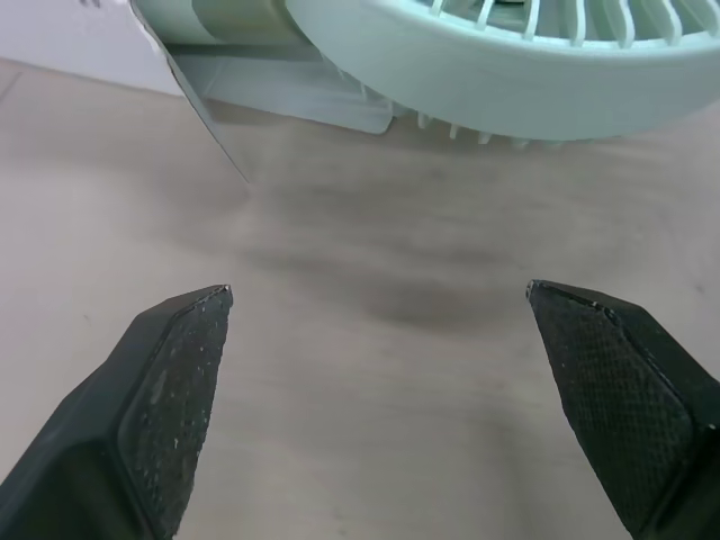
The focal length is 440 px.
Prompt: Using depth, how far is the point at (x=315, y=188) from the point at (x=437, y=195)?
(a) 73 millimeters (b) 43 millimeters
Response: b

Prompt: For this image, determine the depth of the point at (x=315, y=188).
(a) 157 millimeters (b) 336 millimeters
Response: a

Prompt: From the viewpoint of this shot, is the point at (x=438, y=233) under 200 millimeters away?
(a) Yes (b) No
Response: a

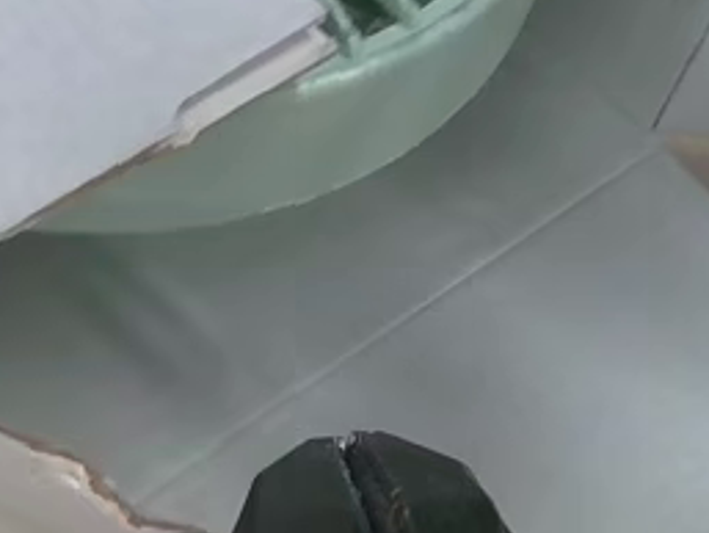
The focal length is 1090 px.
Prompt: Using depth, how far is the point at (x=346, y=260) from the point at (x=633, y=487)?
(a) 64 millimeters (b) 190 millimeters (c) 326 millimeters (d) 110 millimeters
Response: a

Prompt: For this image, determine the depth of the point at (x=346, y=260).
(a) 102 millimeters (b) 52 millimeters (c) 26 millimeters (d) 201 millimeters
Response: d

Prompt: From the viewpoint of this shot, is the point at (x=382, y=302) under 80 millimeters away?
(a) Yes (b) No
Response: b

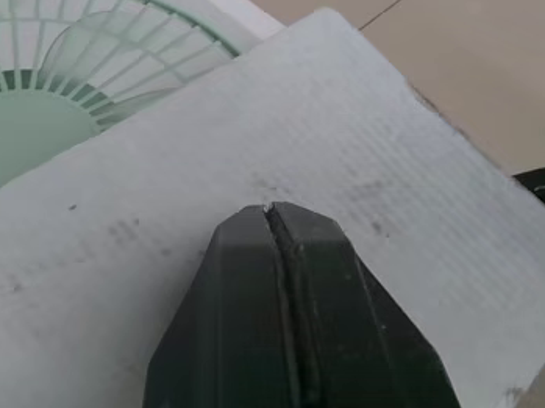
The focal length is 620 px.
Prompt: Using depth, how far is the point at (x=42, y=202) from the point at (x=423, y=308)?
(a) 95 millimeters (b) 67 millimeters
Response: b

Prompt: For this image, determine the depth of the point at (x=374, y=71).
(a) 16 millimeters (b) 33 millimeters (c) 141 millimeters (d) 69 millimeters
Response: c

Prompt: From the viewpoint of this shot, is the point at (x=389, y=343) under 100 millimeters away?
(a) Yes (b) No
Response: a

